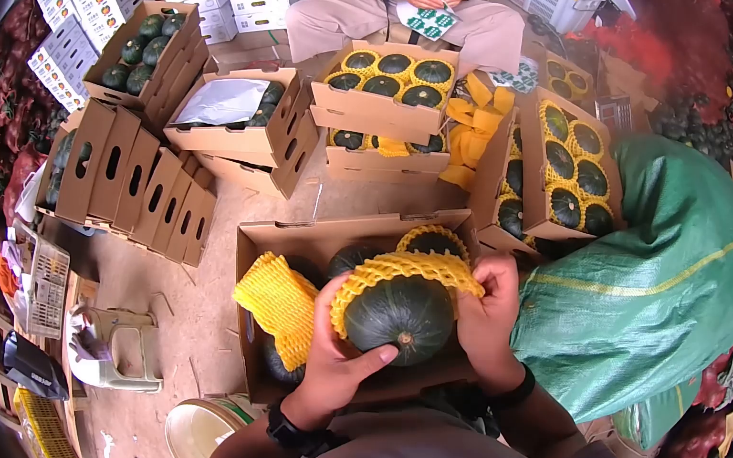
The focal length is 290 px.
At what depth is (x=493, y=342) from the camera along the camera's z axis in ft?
0.831

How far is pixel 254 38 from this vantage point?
99.4 cm

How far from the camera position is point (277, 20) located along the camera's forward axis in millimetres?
887

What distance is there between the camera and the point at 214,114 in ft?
2.132

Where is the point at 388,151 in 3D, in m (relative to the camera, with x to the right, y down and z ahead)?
(0.055, -0.195, 0.717)

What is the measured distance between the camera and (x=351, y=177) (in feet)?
2.880

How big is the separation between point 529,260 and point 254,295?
1.753ft

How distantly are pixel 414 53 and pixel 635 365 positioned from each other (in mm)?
966

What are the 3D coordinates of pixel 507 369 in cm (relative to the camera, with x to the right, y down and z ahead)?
(14.2, 14.9, 25.5)

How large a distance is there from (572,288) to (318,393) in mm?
439

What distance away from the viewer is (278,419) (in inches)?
9.78

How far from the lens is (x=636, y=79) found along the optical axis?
30.34 inches

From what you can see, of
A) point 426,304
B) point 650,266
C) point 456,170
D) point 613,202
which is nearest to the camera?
point 426,304

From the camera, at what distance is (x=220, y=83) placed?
719 millimetres

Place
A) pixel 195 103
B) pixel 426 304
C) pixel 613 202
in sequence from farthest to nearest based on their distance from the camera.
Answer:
pixel 195 103, pixel 613 202, pixel 426 304

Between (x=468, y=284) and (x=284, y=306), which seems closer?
(x=468, y=284)

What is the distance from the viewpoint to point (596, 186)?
500 mm

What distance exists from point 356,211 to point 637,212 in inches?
30.62

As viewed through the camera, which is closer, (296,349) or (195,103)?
(296,349)

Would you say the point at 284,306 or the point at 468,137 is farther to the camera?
the point at 468,137

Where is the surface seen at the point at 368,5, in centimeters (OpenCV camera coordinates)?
(-1.6, -75.7, 78.8)

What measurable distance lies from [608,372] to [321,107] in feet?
3.094

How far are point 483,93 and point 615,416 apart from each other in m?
1.252
